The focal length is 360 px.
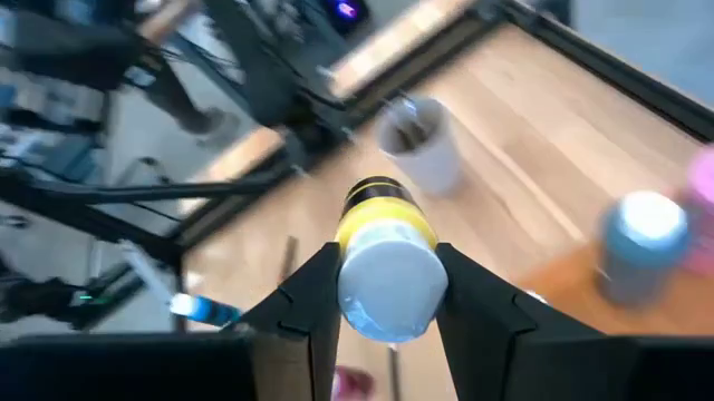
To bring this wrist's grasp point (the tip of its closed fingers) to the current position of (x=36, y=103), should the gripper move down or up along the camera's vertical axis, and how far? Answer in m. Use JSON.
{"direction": "up", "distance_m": 0.073}

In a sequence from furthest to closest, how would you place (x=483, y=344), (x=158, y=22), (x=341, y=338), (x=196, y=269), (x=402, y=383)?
1. (x=158, y=22)
2. (x=196, y=269)
3. (x=341, y=338)
4. (x=402, y=383)
5. (x=483, y=344)

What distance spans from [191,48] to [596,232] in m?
1.703

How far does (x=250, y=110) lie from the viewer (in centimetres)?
53.2

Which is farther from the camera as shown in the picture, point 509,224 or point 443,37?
point 443,37

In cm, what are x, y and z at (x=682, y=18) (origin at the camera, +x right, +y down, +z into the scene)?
(118.5, -65.0, 130.7)

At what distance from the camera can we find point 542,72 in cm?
49.8

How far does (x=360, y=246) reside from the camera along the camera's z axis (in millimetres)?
86

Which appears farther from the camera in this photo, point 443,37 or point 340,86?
point 340,86

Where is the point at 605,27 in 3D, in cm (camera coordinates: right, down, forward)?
(99.9, -68.2, 143.6)

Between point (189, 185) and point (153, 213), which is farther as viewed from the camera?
point (153, 213)

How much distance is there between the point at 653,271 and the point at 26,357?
0.312 m

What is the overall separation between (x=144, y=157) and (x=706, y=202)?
3.206 meters

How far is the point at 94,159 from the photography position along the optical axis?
2215mm

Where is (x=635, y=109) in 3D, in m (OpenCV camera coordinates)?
(0.323, -0.102, 0.415)

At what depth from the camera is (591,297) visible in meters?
0.353

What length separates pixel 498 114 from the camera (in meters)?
0.503

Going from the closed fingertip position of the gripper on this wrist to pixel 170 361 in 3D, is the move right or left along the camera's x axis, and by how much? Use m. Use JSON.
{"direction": "left", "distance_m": 0.028}

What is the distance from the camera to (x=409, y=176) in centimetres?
44.6

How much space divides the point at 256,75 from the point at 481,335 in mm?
512

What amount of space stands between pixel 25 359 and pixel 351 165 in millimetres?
565

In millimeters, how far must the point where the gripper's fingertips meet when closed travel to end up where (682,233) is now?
218

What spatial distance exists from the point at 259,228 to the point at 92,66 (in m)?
0.443

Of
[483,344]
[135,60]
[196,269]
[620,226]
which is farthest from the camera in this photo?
[196,269]

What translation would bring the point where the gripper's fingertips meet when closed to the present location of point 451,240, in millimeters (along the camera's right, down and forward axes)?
(109, 34, 343)

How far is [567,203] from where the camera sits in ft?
1.329

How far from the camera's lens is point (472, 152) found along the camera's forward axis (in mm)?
495
